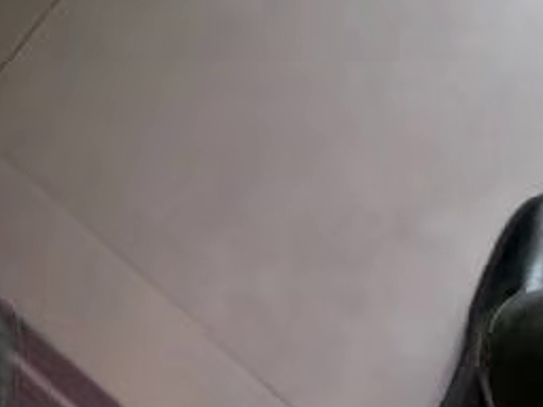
By my estimate, pixel (x=138, y=62) is 0.654 m from the camera.
The camera's distance to pixel (x=283, y=166) comes out to 0.644 m.
The photo places pixel (x=399, y=3) at a depth of 0.642 m.
